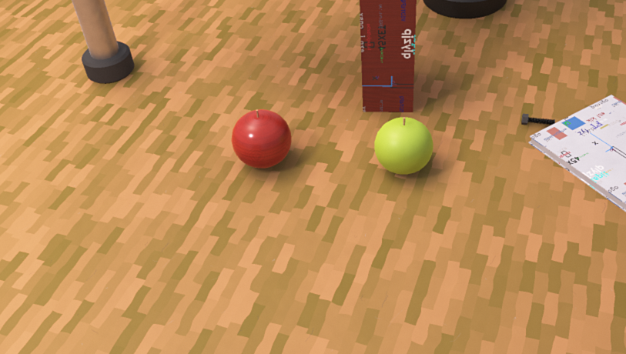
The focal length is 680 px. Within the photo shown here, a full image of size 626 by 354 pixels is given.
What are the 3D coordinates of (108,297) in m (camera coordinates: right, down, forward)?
(-0.216, 0.127, 0.713)

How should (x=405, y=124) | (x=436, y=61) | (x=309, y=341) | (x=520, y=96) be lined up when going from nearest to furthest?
(x=309, y=341) < (x=405, y=124) < (x=520, y=96) < (x=436, y=61)

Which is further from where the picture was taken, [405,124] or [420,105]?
[420,105]

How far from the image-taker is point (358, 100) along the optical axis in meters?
0.936

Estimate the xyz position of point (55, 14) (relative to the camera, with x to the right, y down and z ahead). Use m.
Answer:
(-0.453, -0.286, 1.189)

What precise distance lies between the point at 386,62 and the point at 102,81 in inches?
17.08

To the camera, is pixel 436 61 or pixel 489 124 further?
pixel 436 61

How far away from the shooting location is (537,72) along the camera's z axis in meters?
0.952

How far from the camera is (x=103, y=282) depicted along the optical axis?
2.391 feet

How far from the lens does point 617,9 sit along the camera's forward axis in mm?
1060

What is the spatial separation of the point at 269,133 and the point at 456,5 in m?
0.434

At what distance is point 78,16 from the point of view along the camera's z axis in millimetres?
956

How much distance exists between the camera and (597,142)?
0.819 metres

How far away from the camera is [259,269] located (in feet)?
2.380

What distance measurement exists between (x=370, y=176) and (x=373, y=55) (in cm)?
15.6

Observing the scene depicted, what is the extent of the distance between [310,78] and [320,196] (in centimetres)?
24.8

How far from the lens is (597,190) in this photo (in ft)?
2.538
